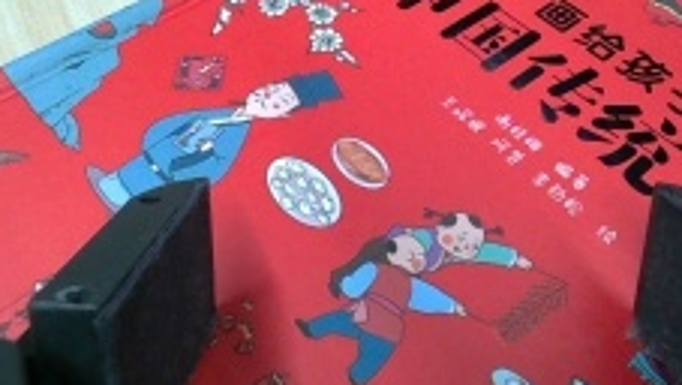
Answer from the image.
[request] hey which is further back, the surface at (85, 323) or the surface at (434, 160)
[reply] the surface at (434, 160)
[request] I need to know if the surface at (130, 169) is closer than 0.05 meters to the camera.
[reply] no
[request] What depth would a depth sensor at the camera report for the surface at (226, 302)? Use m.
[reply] 0.108 meters
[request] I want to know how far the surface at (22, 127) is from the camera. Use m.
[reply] 0.130 meters
